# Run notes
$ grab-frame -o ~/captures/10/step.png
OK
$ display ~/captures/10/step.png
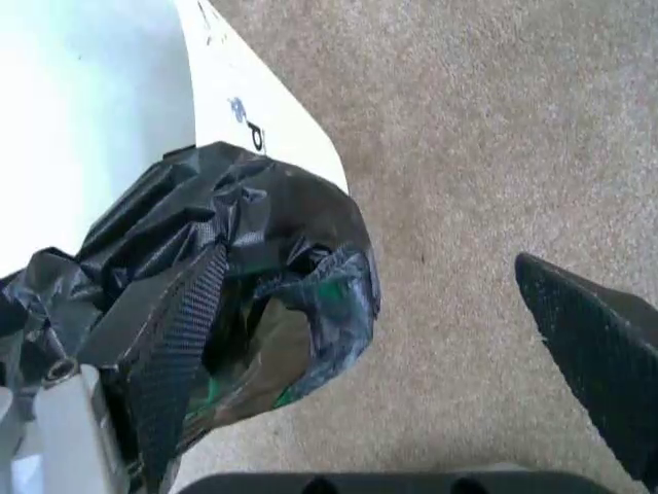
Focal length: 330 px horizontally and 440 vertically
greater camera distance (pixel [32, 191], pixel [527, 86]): pixel [527, 86]
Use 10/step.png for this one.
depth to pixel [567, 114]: 32 cm
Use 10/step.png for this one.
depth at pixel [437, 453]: 37 cm
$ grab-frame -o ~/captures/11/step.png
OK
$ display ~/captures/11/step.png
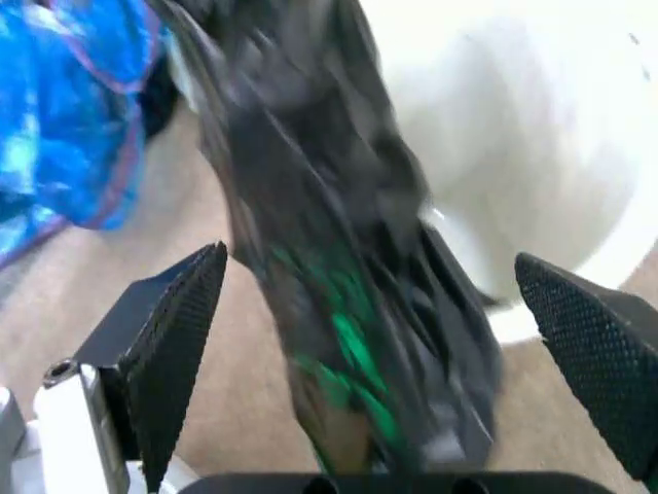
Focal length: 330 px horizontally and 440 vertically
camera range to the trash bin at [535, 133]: 29 cm
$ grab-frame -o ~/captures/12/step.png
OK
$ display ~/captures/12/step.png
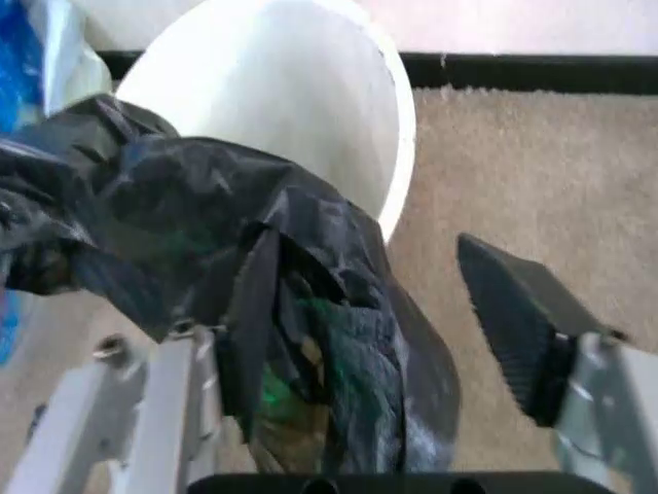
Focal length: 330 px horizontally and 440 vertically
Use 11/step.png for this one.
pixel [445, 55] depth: 33 cm
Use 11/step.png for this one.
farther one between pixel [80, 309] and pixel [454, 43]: pixel [80, 309]
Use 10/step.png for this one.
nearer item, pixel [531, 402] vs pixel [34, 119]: pixel [34, 119]
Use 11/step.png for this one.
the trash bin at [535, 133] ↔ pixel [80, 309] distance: 66 cm
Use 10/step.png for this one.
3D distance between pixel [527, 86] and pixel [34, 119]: 45 cm
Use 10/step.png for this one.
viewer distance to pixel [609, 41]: 31 cm
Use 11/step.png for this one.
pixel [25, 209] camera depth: 56 cm
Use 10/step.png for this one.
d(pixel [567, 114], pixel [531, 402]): 21 cm
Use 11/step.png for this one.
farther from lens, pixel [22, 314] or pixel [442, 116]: pixel [22, 314]
